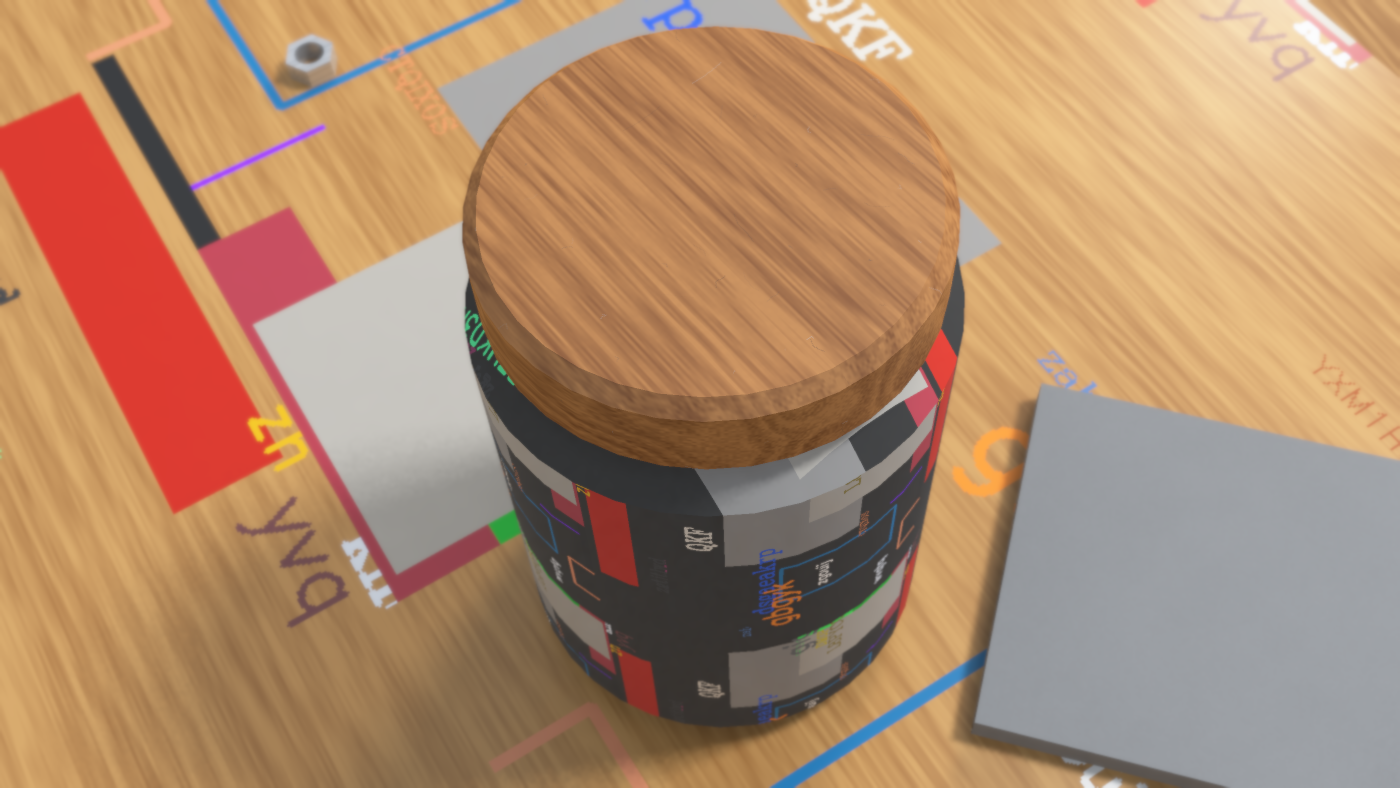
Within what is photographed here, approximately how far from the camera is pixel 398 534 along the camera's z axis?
275 mm

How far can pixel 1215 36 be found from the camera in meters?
0.332

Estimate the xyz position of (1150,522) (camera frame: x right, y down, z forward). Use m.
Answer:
(0.078, 0.022, 0.266)

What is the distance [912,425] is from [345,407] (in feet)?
0.451

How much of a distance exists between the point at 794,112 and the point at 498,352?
0.156ft

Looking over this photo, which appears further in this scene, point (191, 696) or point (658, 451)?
point (191, 696)

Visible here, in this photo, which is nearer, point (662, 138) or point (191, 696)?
point (662, 138)

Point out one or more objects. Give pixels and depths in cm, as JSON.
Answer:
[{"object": "nut", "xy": [307, 53], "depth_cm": 33.5}]

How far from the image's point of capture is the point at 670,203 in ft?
0.603

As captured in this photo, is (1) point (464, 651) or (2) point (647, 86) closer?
(2) point (647, 86)

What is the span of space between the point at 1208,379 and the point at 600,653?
0.423ft

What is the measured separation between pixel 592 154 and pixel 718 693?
3.56 inches

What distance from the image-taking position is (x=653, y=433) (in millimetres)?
174

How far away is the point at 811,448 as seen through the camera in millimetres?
180

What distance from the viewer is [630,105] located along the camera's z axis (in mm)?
192

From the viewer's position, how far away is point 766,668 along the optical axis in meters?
0.228

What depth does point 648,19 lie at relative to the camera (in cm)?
34.0

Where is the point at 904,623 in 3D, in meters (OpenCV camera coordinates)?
(0.035, 0.040, 0.263)
